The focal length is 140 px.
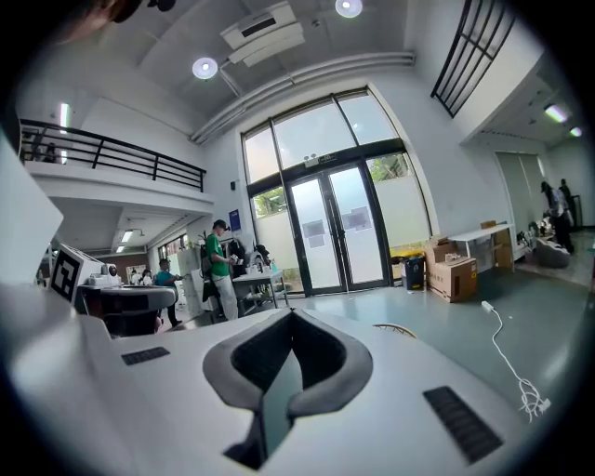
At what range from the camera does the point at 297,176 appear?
2702mm

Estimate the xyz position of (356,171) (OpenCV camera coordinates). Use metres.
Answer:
(1.175, -1.314, 2.356)

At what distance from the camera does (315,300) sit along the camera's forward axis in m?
2.47

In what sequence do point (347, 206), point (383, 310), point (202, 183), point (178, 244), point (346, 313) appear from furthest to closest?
point (178, 244) > point (202, 183) > point (347, 206) > point (346, 313) > point (383, 310)

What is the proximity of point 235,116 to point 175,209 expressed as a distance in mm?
2648

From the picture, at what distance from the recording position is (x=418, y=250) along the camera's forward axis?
190.0 centimetres

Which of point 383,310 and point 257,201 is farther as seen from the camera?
point 257,201

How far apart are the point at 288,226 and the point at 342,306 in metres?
1.80

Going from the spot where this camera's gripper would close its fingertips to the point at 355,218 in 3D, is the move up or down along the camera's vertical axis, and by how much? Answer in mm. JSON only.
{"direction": "up", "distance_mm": 476}

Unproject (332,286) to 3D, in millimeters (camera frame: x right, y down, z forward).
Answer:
(741, 883, 2596)

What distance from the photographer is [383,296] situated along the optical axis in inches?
76.76

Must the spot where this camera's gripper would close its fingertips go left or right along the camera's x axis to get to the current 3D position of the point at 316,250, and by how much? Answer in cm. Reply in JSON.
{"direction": "right", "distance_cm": 44.1}

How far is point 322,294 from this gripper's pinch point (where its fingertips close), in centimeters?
279.6

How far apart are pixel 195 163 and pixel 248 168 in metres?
1.57

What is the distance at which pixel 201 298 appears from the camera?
2752mm

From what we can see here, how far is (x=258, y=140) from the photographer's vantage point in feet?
10.03

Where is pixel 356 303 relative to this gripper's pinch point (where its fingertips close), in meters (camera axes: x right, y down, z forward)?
(0.980, 0.919, 1.873)

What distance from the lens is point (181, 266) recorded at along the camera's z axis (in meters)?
3.13

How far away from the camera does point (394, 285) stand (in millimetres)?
2152

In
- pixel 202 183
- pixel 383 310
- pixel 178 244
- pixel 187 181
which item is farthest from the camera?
pixel 178 244

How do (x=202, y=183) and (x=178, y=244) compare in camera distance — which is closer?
(x=202, y=183)

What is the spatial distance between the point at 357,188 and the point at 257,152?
252.7cm

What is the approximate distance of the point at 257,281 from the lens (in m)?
1.87

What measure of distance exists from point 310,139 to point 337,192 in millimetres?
1364

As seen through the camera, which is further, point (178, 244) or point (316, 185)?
point (178, 244)

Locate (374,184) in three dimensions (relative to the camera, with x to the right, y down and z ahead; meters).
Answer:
(1.466, -1.040, 2.265)

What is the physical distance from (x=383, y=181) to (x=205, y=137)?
4.56 meters
